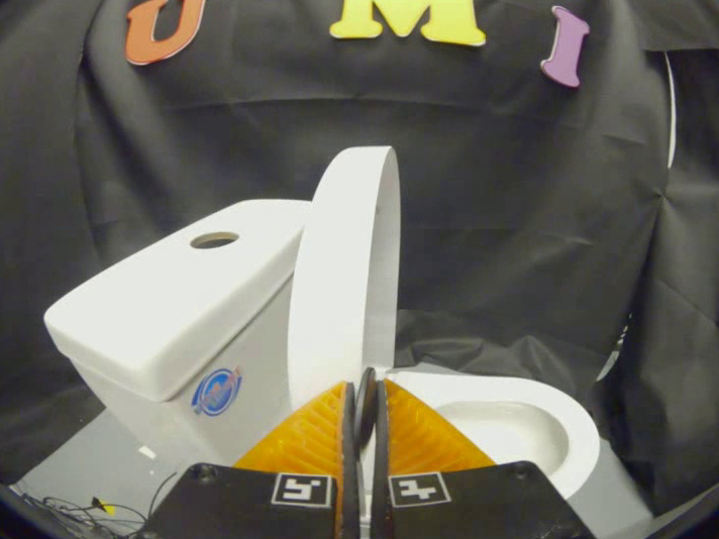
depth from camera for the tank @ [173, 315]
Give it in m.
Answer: 0.169 metres from the camera.
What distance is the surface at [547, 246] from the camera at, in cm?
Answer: It's about 93.2 centimetres away.
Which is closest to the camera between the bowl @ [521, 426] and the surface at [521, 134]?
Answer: The bowl @ [521, 426] sits closer.
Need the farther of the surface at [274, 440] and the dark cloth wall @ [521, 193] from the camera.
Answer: The farther one is the dark cloth wall @ [521, 193].
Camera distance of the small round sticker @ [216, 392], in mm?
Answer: Roughly 192 millimetres.
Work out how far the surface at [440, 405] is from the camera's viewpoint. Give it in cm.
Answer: The surface at [440, 405] sits about 45.6 centimetres away.
